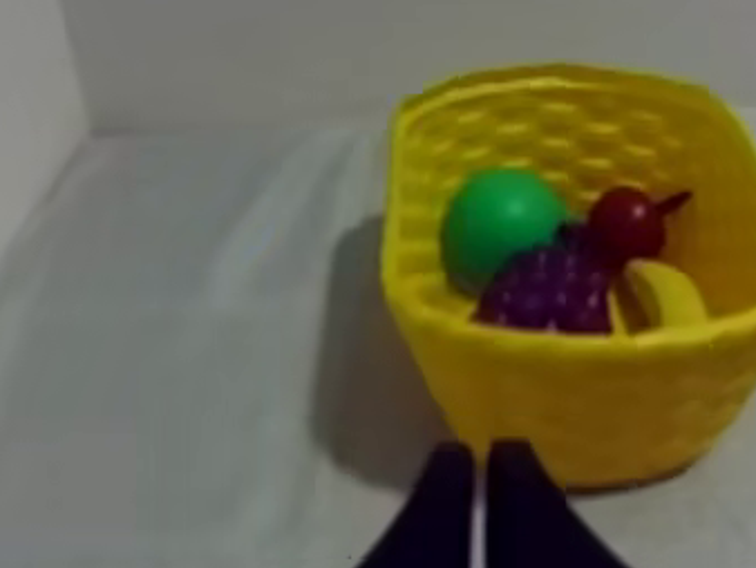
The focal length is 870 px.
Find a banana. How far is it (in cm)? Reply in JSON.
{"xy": [669, 298], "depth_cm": 44.1}
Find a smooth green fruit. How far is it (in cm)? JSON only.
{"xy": [502, 220], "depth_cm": 47.5}
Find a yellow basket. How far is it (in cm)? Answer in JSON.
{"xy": [602, 403], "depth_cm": 34.9}
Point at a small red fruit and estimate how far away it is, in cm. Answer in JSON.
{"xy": [625, 218], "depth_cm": 49.5}
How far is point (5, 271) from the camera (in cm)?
57.6
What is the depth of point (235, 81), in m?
0.701
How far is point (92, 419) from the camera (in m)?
0.459
